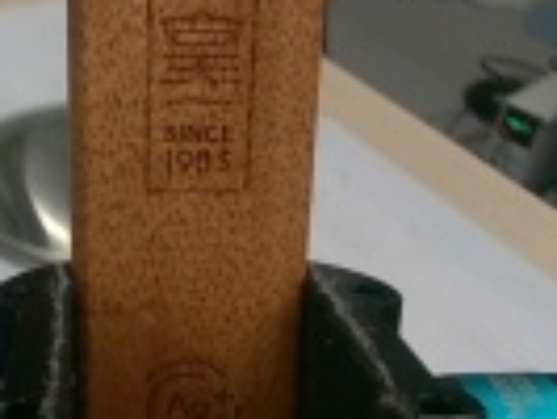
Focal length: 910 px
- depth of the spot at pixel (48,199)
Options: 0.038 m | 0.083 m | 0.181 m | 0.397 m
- 0.397 m
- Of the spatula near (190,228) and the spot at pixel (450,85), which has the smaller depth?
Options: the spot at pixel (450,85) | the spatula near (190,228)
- the spatula near (190,228)
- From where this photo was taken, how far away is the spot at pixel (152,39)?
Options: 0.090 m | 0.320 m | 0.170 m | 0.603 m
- 0.090 m
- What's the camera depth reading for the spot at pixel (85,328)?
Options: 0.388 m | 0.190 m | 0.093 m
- 0.093 m
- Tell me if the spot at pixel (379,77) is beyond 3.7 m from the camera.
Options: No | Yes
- No
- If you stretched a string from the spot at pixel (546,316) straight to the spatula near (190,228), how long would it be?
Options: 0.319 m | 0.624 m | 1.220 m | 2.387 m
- 0.319 m
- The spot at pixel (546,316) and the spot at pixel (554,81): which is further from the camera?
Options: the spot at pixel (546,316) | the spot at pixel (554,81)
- the spot at pixel (554,81)
